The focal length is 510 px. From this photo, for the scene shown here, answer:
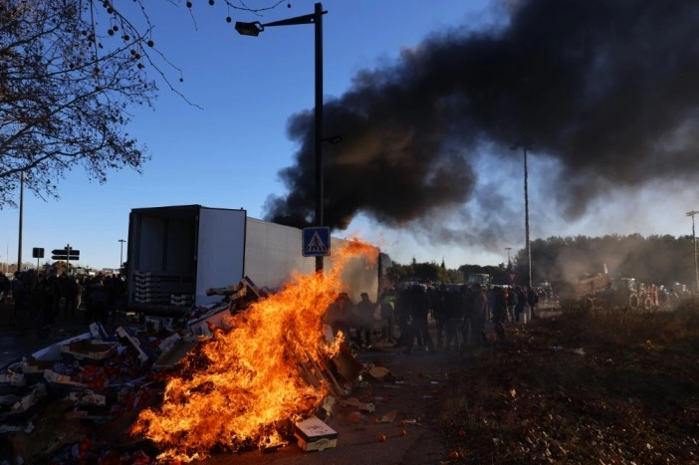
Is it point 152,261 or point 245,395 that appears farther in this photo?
point 152,261

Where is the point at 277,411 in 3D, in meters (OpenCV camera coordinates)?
(-0.84, 2.08, 5.97)

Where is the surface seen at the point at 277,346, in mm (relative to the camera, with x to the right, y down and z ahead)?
(-953, 1499, 6791)

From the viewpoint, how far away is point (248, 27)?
28.2 feet

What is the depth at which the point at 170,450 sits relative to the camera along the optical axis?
17.0 feet

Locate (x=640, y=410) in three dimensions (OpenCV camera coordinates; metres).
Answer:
(4.21, 2.58, 7.39)

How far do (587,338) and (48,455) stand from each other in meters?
12.3

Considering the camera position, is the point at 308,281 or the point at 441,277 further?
the point at 441,277

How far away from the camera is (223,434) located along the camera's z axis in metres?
5.54

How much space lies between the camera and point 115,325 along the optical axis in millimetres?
16500

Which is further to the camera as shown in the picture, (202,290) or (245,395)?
(202,290)

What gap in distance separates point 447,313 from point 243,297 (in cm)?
668

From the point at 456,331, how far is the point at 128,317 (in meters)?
9.31

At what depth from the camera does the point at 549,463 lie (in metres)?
5.01

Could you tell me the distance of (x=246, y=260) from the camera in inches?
465

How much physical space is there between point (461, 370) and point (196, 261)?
6013 millimetres

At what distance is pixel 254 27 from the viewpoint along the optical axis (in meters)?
8.65

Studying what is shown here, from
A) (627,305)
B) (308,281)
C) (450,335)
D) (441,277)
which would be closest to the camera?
(308,281)

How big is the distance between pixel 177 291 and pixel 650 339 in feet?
39.7

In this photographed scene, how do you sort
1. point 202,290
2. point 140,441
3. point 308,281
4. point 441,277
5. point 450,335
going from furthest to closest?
point 441,277 → point 450,335 → point 202,290 → point 308,281 → point 140,441

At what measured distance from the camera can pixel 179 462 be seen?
508cm

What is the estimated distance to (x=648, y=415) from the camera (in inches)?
288

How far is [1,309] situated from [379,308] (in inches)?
577
